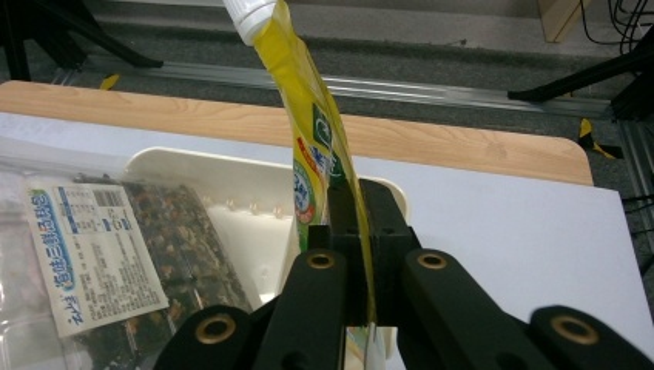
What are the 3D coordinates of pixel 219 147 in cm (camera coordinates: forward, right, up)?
(39.1, -12.4, 4.4)

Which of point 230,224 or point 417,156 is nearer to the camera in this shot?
point 230,224

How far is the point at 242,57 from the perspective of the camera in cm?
134.6

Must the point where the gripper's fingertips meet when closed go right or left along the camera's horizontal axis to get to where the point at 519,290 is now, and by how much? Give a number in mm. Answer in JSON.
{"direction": "right", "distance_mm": 167}

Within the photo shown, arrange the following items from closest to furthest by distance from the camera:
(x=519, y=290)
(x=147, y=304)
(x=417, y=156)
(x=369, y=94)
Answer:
(x=147, y=304) → (x=519, y=290) → (x=417, y=156) → (x=369, y=94)

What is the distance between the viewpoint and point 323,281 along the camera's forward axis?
6.5 cm

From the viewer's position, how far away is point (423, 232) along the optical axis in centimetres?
33.2

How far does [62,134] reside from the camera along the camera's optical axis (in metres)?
0.408

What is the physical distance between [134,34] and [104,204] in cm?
154.5

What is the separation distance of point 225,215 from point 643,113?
4.480 ft

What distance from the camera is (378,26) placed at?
4.472ft

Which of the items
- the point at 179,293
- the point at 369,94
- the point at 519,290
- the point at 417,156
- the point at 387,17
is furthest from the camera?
the point at 387,17

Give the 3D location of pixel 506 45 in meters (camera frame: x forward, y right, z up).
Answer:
(1.285, 0.696, 0.537)

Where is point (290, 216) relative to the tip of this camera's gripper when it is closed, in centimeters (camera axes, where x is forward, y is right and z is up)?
(22.7, -4.5, -2.6)

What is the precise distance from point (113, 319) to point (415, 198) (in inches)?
10.82

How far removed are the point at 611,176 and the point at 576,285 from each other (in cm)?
97.6

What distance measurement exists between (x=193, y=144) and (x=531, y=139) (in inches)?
15.87

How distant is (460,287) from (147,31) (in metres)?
1.738

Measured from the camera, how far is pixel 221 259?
0.274 metres

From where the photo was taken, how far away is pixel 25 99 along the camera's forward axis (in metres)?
0.464

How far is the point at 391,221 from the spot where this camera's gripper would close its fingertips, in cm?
2.8

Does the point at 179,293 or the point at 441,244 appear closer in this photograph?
the point at 179,293

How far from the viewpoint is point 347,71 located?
1.269m

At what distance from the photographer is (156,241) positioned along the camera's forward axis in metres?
0.233

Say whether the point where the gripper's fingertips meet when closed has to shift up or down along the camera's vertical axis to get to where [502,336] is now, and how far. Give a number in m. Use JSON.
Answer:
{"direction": "down", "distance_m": 0.017}

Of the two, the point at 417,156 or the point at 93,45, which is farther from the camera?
the point at 93,45

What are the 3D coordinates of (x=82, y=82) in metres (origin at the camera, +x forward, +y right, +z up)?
(1.352, -0.991, 0.415)
